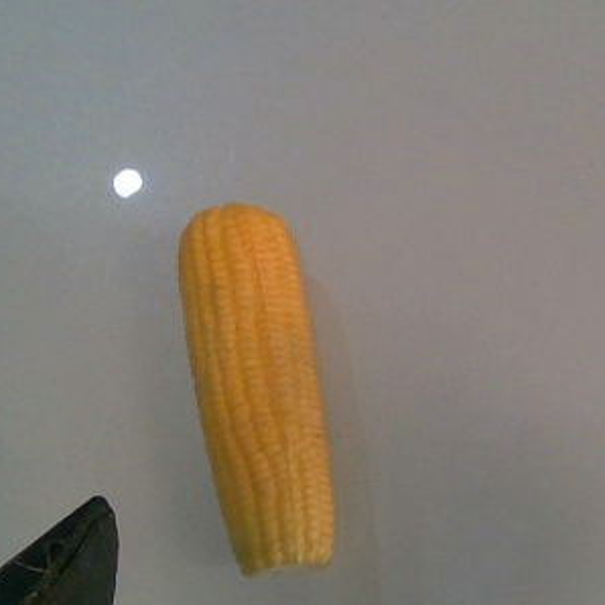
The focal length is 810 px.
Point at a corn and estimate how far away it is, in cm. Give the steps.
Pixel: (258, 386)
Edge pixels: (195, 399), (321, 376)
Span in the image = sqrt((321 - 195)**2 + (399 - 376)**2) = 128 px
True span ~ 4.9 cm
Depth = focal length * true span / span in the image = 810 * 4.9 / 128 = 31.0 cm
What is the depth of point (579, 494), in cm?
34.3
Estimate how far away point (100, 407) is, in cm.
36.1
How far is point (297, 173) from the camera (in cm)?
40.2
